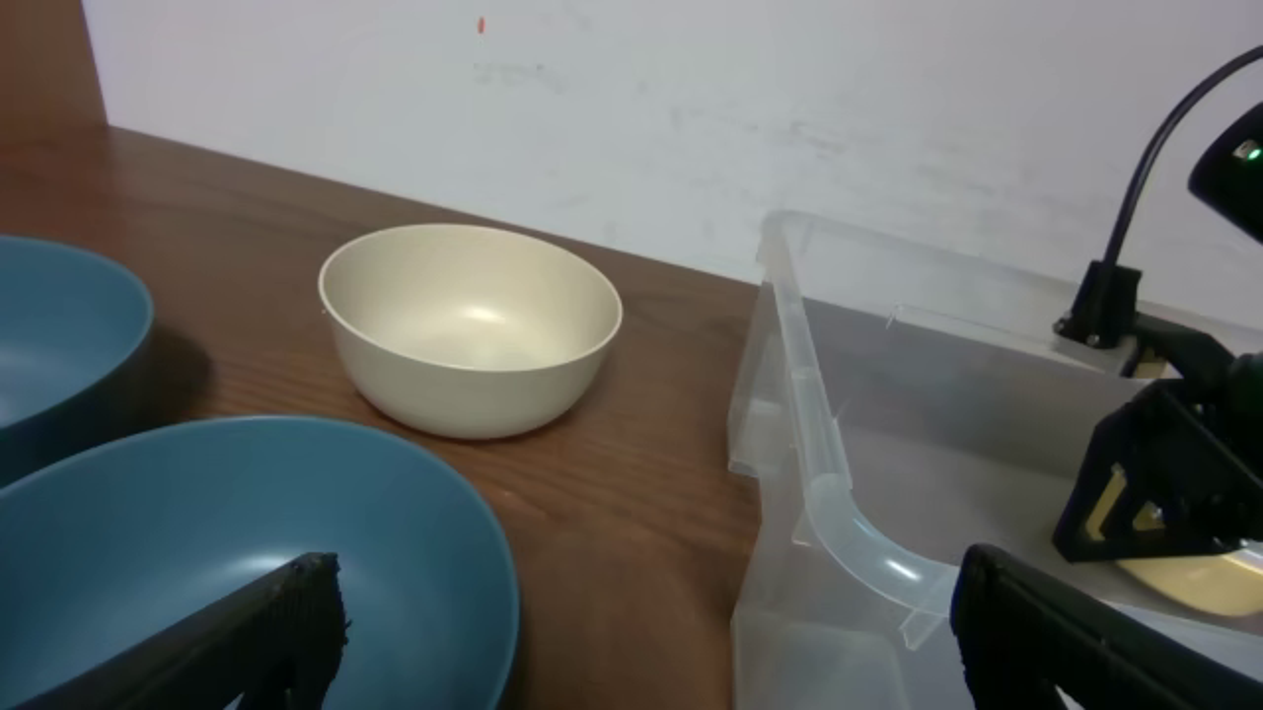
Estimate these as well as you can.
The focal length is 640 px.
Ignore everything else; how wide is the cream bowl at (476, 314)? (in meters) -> 0.148 metres
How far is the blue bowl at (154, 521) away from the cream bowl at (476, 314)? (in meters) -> 0.230 metres
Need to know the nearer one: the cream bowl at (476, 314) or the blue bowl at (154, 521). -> The blue bowl
